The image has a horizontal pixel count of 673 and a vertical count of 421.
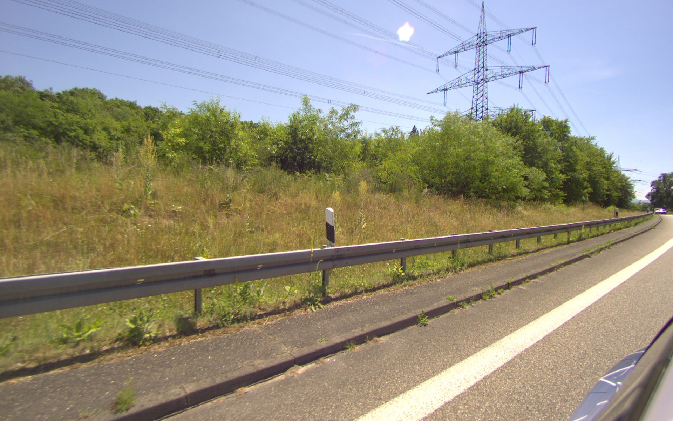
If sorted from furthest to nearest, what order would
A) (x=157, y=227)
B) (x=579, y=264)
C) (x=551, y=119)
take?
(x=551, y=119) > (x=579, y=264) > (x=157, y=227)

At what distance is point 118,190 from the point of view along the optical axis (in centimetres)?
840

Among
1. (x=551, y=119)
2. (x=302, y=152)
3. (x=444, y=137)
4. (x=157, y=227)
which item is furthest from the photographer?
(x=551, y=119)

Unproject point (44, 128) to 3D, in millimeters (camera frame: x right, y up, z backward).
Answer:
(-34878, 9096, -42167)

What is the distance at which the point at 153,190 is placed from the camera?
881 centimetres

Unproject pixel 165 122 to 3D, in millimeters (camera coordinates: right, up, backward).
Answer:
(-7954, 3840, -16632)

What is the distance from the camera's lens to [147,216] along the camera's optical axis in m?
7.89

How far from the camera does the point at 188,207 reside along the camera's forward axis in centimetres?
845

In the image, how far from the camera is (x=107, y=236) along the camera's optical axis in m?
6.55

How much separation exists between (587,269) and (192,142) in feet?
44.8

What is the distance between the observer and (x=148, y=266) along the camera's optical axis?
5.83 m

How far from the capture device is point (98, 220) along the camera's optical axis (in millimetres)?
6911

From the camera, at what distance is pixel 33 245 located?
5.75 metres

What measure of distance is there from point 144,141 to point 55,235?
2932mm

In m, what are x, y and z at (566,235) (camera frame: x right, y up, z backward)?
(9.46, -1.11, -14.06)

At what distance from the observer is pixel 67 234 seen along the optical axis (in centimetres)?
591

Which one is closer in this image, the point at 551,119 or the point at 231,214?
the point at 231,214

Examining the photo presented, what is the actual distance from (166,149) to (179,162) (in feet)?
7.16

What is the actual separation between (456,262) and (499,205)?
48.4ft

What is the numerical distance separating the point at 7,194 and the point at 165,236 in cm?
290

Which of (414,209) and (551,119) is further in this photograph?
(551,119)

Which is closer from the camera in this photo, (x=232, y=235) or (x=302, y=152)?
(x=232, y=235)

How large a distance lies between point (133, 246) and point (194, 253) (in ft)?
3.50
